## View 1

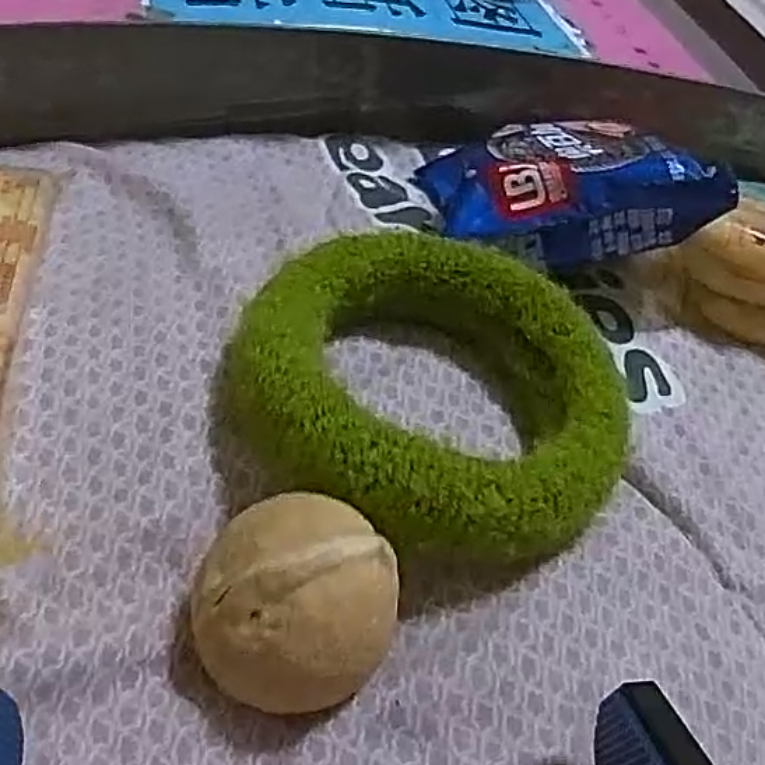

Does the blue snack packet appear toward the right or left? right
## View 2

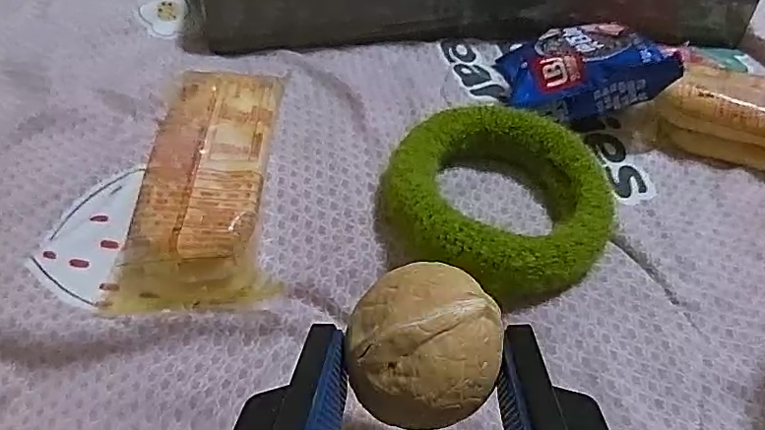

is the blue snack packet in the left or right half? right
